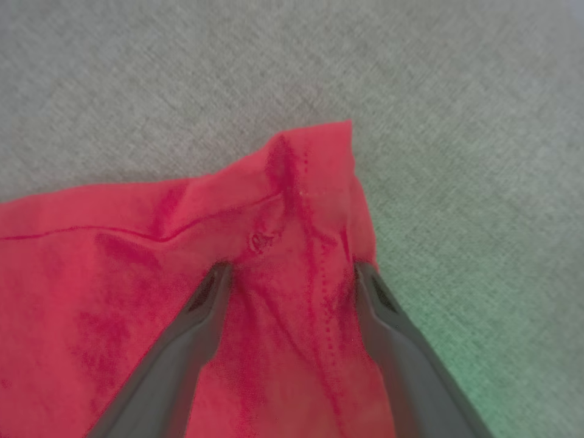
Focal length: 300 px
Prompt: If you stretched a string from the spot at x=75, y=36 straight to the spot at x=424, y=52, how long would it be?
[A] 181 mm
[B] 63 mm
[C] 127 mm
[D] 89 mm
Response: C

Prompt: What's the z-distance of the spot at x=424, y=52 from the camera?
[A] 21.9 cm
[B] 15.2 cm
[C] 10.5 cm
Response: C

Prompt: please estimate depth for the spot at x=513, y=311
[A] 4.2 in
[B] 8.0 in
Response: A

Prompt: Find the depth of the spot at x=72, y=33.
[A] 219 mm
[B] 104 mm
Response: B

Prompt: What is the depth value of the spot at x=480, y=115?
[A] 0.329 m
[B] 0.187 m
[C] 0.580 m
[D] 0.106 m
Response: D

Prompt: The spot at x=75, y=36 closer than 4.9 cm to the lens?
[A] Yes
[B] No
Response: B

